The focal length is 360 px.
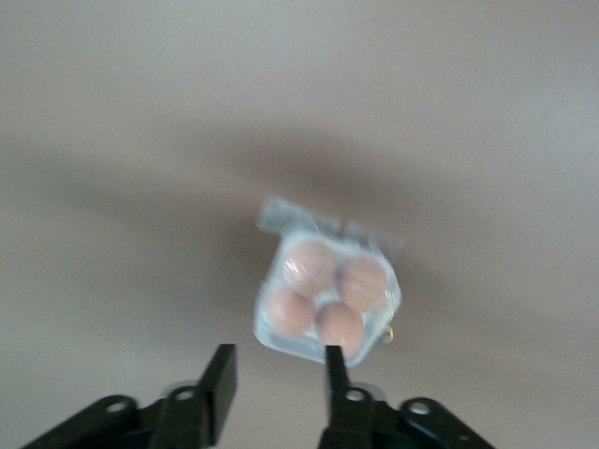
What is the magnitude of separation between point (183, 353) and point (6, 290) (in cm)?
17.5

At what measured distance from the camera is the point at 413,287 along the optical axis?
1.176 ft

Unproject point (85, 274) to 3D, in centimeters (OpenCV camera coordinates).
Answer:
(-20.2, 4.3, 33.5)

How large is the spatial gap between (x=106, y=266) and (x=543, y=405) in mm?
525

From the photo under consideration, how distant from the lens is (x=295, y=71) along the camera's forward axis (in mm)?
272

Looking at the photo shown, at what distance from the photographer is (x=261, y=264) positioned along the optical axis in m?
0.34

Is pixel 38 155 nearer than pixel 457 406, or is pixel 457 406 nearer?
pixel 38 155

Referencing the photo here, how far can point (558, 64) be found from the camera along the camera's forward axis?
0.913 ft

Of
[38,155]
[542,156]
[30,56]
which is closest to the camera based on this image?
[30,56]

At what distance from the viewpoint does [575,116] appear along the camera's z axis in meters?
0.30

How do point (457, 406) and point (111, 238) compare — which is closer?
point (111, 238)

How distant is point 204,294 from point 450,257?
0.786ft

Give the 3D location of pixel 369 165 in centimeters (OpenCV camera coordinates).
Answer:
(5.6, -5.3, 30.3)

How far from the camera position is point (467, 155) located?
0.30 m

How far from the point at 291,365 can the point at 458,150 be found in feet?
0.90

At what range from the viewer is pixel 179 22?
0.835 ft

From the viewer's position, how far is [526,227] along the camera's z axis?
0.34 m

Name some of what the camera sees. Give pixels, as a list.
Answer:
- box (278, 339)
